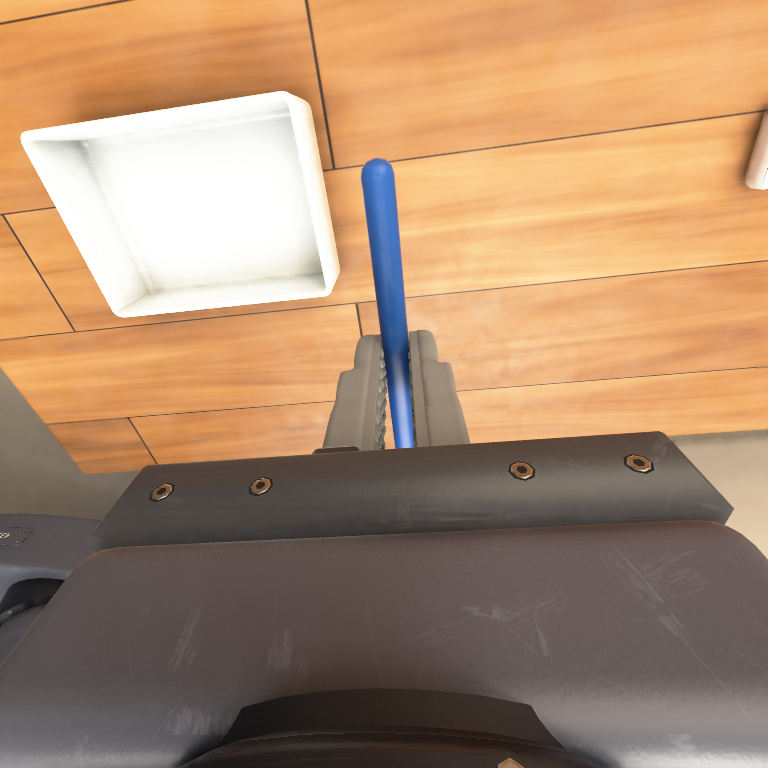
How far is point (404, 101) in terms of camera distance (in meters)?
0.29

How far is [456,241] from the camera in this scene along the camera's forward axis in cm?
34.7

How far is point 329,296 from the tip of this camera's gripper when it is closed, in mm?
237

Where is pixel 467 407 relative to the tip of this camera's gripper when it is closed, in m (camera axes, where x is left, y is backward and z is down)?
(-0.095, -0.287, 0.042)

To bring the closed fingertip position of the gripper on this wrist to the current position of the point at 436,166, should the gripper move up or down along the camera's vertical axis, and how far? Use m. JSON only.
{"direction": "up", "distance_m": 0.170}

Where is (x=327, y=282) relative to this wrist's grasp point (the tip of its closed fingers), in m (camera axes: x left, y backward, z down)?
(0.053, -0.147, -0.071)

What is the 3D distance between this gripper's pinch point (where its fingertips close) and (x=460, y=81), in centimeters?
25.4

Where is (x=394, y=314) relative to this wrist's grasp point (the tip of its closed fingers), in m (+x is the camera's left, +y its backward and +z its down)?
(0.002, 0.023, -0.012)

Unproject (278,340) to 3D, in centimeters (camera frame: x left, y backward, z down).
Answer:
(11.6, -40.8, -4.8)

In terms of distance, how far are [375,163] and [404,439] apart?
111 mm

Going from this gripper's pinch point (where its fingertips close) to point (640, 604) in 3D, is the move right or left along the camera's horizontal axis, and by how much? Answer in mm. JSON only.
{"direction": "right", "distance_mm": 27}

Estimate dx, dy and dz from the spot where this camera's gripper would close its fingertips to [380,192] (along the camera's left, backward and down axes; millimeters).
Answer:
(7, 45, -47)

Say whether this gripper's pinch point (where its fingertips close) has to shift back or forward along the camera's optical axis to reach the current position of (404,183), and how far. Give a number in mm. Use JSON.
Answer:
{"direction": "forward", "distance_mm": 159}

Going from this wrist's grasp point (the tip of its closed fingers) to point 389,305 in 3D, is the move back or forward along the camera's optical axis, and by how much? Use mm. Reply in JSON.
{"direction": "back", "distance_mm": 25}

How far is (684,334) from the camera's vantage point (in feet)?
1.28

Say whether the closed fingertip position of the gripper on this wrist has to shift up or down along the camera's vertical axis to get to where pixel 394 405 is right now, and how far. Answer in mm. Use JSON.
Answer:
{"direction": "down", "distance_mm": 23}

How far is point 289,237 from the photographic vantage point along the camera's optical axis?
34.4cm

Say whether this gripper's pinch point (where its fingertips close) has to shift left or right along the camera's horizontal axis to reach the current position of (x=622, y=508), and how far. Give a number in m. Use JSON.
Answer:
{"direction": "right", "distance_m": 0.033}
